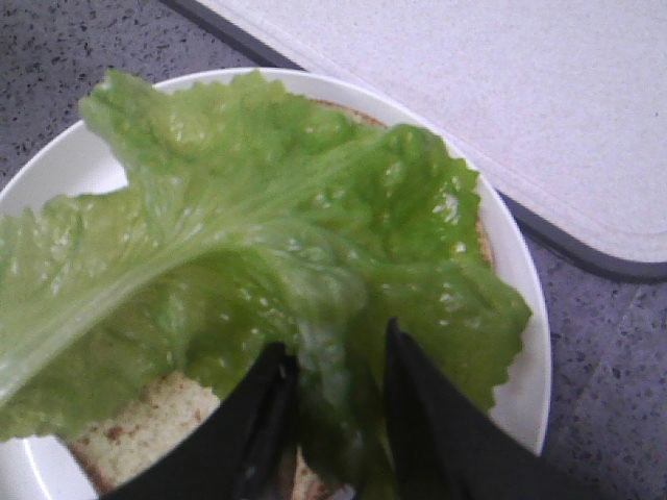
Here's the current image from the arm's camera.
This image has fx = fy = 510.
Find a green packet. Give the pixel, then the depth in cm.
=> I don't see a green packet.
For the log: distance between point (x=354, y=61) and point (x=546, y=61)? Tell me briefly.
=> Straight line: 7.7 centimeters.
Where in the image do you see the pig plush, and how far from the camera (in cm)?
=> This image doesn't seem to have a pig plush in it.
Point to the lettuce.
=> (x=262, y=219)
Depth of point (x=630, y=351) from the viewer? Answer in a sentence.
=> I'd say 17.8 centimeters.
